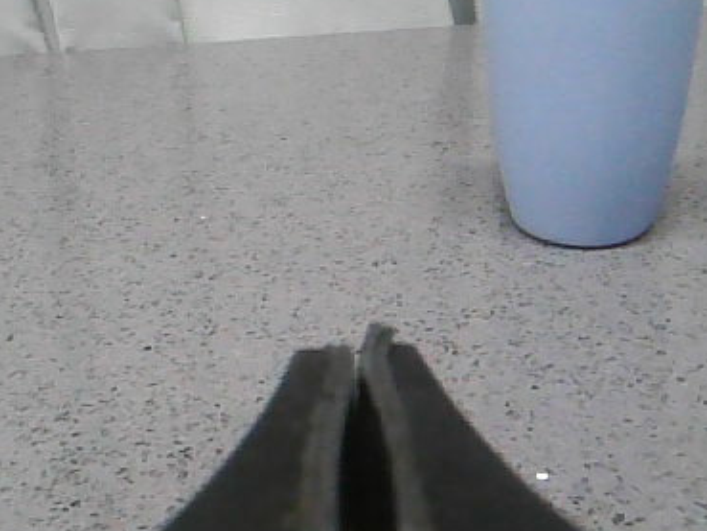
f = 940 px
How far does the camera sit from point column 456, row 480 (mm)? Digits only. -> 83
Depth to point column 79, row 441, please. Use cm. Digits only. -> 26.4
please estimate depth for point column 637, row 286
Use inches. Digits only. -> 12.7
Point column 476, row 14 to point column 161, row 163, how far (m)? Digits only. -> 0.326
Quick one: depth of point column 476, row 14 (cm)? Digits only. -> 68.8
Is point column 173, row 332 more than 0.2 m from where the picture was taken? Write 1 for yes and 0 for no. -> 1
